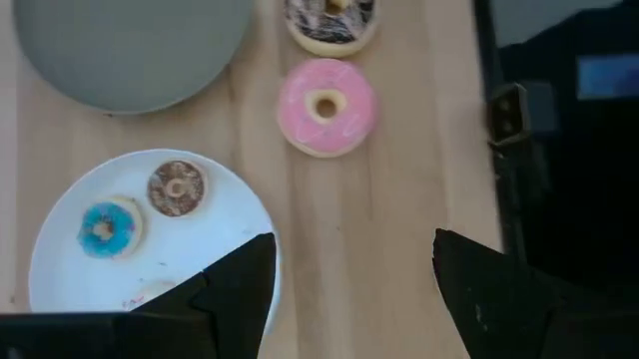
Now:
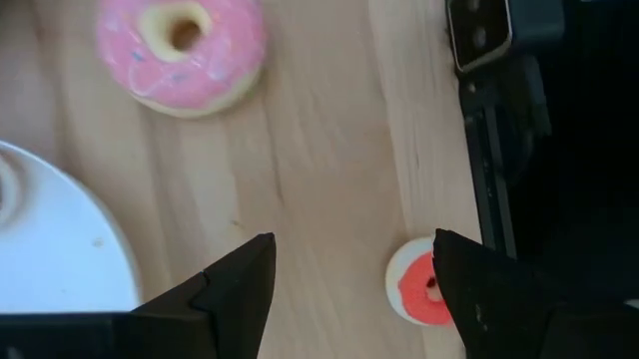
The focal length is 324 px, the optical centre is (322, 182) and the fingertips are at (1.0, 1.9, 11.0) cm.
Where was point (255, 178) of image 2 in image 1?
[355, 200]
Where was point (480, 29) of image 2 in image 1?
[506, 121]
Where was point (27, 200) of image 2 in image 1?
[212, 196]
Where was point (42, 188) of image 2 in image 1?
[223, 190]
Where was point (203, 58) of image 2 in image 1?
[342, 124]
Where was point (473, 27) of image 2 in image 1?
[503, 119]
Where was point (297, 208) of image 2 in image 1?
[380, 223]
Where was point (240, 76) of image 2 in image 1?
[359, 136]
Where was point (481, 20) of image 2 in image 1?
[507, 116]
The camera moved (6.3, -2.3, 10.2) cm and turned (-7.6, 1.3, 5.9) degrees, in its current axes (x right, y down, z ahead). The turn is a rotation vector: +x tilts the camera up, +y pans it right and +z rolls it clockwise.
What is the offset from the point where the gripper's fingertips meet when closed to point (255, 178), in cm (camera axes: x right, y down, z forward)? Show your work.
Same point in image 1: (355, 200)
Lens distortion: small
With the camera's turn undone = (355, 200) rotated by (7.6, -1.3, -5.9) degrees = (347, 154)
Shift in x = 347 - 255 = 92 px
Pixels from centre = 347 - 322 = 25 px
Depth = (focal length * move right - pixels from centre * move ahead) / shift = (324 * 6.3 - 25 * 10.2) / 92 = (2041.2 - 255) / 92 = 1786.2 / 92 = 19.4 cm
Right of the camera = (x - centre x) * depth / focal length = (255 - 322) * 19.4 / 324 = -4.0 cm
Down from the camera = (y - centre y) * depth / focal length = (178 - 182) * 19.4 / 324 = -0.2 cm
From the fingertips = (right, down, depth) - fingertips = (-4.0, -0.2, 19.4) - (1.0, 1.9, 11.0) = (-5.0, -2.1, 8.4) cm
Between the fingers? no
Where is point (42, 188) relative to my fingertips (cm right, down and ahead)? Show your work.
Same point in image 1: (223, 190)
Lens distortion: small
With the camera's turn undone = (223, 190) rotated by (7.6, -1.3, -5.9) degrees = (214, 158)
Shift in x = 214 - 42 = 172 px
Pixels from centre = 214 - 322 = -108 px
Depth = (focal length * move right - pixels from centre * move ahead) / shift = (324 * 6.3 - (-108) * 10.2) / 172 = (2041.2 - (-1101.6)) / 172 = 3142.8 / 172 = 18.3 cm
Right of the camera ≈ -16.0 cm
Down from the camera ≈ 0.4 cm
From the fingertips = (right, down, depth) - fingertips = (-16.0, 0.4, 18.3) - (1.0, 1.9, 11.0) = (-17.0, -1.5, 7.3) cm
Between the fingers? no
